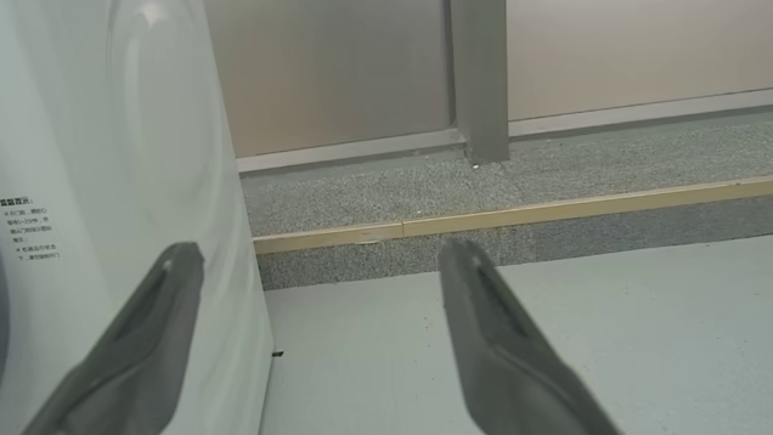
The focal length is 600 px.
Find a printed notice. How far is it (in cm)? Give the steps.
Position in the image: (30, 230)
Edge pixels: (22, 196), (37, 260)
Apparent span = √((37 - 22)² + (260 - 196)²) = 66 px
True span ≈ 4.7 cm
Distance = focal length × true span / apparent span = 600 × 4.7 / 66 = 42.7 cm
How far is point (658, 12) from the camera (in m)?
1.297
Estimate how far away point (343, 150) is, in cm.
141.0
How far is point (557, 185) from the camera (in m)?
1.172
